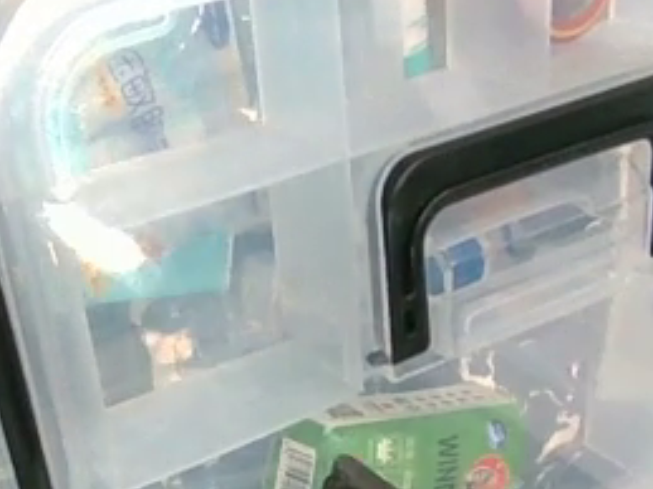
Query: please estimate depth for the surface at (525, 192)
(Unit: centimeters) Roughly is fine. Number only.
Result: 20
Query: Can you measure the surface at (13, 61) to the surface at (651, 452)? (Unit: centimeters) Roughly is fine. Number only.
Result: 20
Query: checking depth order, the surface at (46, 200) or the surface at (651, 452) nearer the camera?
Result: surface at (46, 200)
